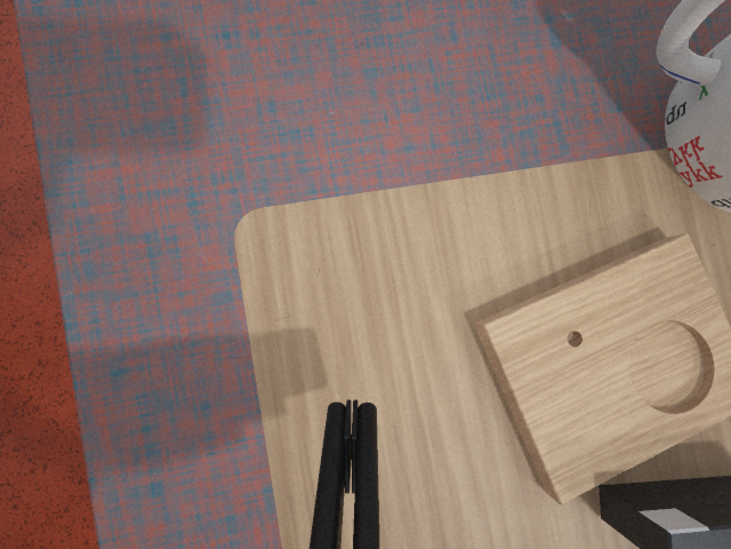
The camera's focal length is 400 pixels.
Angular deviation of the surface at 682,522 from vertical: 0°
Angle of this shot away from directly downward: 7°
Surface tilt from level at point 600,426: 0°
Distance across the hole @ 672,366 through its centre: 4 cm
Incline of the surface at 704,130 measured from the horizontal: 84°
